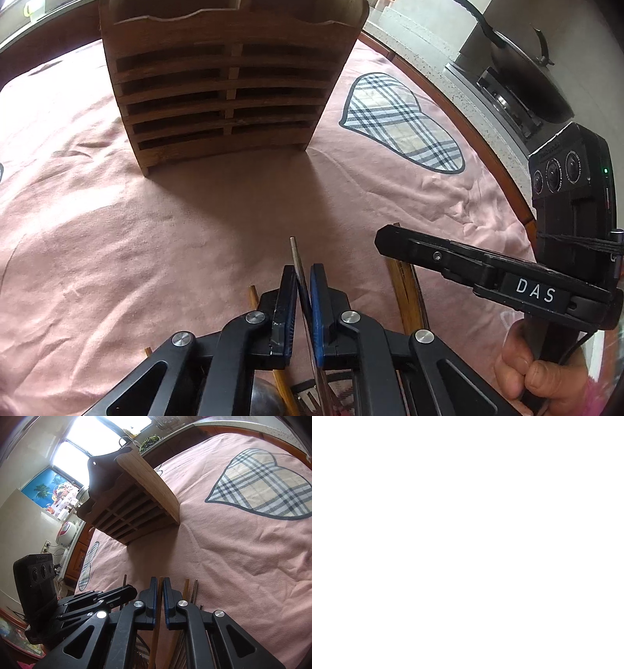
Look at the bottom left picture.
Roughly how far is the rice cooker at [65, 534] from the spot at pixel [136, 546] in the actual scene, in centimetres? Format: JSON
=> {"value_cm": 127.2}
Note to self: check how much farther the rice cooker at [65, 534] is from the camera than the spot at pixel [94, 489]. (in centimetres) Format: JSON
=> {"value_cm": 87.9}
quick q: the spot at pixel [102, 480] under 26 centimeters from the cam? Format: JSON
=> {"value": true}
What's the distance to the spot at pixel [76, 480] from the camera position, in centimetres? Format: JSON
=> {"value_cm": 170.7}
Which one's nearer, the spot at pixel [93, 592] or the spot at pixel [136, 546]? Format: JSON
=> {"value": "spot at pixel [93, 592]"}
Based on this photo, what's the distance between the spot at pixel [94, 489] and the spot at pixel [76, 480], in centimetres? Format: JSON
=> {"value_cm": 257.7}
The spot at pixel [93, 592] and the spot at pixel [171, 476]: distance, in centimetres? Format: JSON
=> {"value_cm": 33.3}
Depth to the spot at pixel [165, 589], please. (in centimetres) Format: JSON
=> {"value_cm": 10.1}
